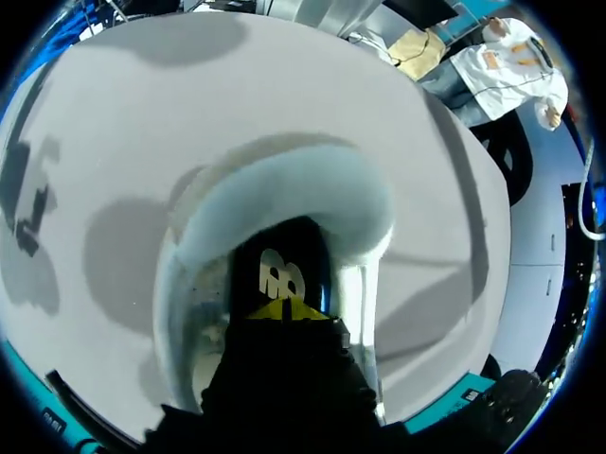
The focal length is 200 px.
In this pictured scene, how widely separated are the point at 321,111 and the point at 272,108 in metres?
0.047

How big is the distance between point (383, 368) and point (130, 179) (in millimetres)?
306

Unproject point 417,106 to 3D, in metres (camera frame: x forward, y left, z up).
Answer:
(0.223, -0.183, 0.183)

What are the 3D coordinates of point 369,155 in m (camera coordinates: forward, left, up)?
(0.178, -0.071, 0.069)

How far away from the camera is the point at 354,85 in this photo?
18.4 centimetres

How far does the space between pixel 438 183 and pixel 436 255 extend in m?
0.097

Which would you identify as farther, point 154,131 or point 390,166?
point 390,166

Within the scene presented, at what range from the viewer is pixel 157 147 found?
0.119 metres

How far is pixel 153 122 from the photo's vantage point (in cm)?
11.8

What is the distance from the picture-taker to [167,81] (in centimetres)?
12.0

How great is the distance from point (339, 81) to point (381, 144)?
86mm

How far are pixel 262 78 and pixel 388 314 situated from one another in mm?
263

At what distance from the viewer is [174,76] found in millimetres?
122

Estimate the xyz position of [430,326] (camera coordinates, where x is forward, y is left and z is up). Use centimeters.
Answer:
(19.8, -17.7, -13.3)

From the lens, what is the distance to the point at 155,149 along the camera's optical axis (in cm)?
11.9

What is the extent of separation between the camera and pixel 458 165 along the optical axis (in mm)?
248

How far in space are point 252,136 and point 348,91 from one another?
127 millimetres

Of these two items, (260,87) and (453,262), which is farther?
(453,262)

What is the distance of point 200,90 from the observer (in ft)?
0.430

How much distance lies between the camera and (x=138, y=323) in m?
0.105

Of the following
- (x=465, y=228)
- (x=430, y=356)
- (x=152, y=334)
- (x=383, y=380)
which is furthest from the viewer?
(x=465, y=228)

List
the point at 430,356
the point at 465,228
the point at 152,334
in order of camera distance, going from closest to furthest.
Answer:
the point at 152,334
the point at 430,356
the point at 465,228

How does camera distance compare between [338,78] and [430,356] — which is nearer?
[338,78]
